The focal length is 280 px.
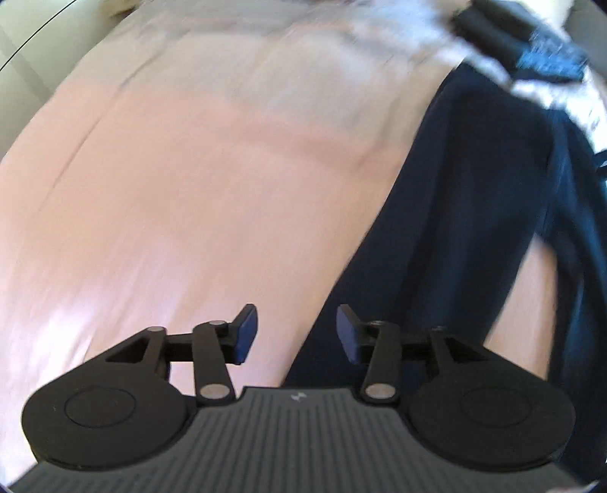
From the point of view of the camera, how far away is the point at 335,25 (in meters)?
0.40

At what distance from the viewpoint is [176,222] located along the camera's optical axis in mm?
283

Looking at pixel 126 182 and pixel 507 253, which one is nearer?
pixel 507 253

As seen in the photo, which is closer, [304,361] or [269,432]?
[269,432]

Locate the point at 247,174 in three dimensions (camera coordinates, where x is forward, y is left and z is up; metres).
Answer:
(0.294, 0.061, 0.078)

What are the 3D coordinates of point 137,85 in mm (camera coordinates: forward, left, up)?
(395, 312, 301)

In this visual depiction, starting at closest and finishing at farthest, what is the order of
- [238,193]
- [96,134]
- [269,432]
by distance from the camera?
[269,432], [238,193], [96,134]

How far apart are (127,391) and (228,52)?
0.51 meters

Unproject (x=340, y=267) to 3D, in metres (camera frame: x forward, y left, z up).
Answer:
(0.249, -0.032, -0.018)

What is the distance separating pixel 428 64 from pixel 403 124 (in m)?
0.16

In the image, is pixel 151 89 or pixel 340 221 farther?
pixel 151 89

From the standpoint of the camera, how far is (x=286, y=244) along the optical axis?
0.858ft

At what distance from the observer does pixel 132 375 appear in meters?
0.06

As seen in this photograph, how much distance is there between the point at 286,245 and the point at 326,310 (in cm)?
7.2

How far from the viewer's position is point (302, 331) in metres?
0.23

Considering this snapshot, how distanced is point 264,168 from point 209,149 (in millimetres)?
80

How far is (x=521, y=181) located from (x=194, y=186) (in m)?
0.37

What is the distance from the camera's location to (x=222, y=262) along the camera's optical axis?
26.1 centimetres

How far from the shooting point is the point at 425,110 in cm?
30.9

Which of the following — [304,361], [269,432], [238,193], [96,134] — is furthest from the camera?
[96,134]

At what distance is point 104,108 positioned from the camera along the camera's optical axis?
1.266 feet

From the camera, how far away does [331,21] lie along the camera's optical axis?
402mm

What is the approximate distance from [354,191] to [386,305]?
0.390 ft
